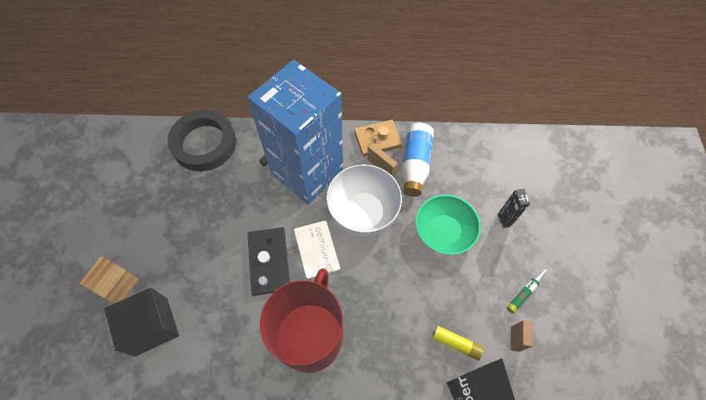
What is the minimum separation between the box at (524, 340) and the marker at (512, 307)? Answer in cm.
2
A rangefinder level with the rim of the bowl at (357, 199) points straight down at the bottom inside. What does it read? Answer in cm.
5
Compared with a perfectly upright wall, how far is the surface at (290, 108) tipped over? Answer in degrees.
90
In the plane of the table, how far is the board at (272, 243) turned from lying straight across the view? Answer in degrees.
81
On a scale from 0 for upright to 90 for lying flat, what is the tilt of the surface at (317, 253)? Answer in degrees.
90
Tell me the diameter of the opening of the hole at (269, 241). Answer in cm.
1
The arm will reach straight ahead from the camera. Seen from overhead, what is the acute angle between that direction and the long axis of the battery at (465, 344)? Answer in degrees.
66
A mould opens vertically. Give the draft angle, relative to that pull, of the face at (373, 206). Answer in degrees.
90
